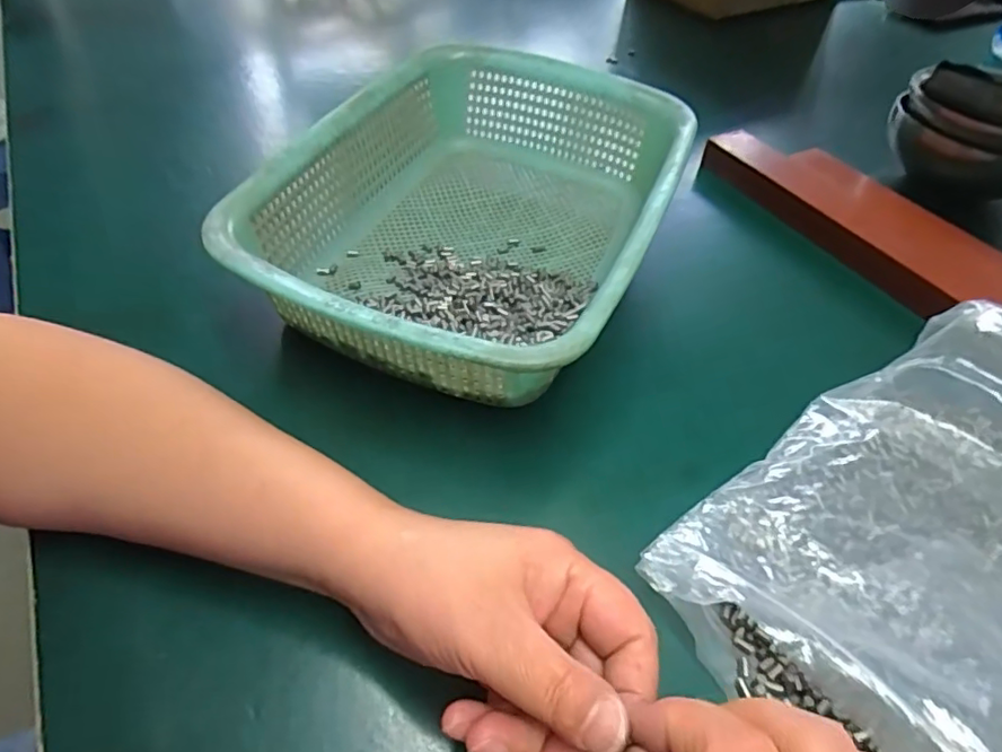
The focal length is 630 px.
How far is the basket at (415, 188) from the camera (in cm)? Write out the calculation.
Edges: (254, 172), (595, 343)
Actual size ≈ 24.9 cm
Size in the image = √((595 − 254)² + (343 − 172)²) = 381 px
Distance from the camera = focal length × actual size ÷ size in the image = 630 × 24.9 ÷ 381 = 41.2 cm
